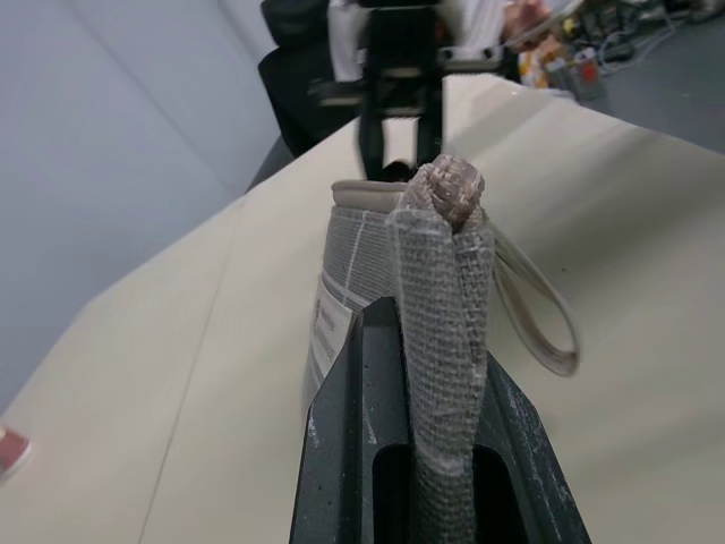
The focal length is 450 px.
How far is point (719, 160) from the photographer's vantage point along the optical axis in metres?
0.22

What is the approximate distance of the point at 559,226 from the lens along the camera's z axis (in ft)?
0.83

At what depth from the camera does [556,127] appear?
1.111 feet

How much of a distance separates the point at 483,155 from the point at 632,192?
149mm

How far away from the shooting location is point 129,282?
741mm

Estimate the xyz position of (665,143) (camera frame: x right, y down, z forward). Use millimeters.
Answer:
(176, -77, 256)

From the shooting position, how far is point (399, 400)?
0.07 metres

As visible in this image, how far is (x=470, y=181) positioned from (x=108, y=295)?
823 millimetres

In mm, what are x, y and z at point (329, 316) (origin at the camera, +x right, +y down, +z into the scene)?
(-12, 15, 158)

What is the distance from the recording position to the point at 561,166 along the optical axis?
296mm

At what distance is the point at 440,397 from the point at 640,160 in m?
0.26

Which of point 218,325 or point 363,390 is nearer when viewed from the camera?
point 363,390

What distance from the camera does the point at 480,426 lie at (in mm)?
62

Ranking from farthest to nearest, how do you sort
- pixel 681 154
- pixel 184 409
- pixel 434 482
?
pixel 184 409 → pixel 681 154 → pixel 434 482

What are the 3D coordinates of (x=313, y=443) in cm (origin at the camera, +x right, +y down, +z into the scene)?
(-0.7, 2.4, 6.2)

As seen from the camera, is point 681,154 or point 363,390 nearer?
point 363,390

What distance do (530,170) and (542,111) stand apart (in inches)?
3.96

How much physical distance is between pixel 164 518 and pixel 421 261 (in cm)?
28.3

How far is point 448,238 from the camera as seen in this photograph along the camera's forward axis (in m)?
0.06

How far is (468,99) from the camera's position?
490mm

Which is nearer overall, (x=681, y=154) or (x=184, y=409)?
(x=681, y=154)

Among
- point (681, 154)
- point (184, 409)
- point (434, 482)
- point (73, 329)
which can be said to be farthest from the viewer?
point (73, 329)
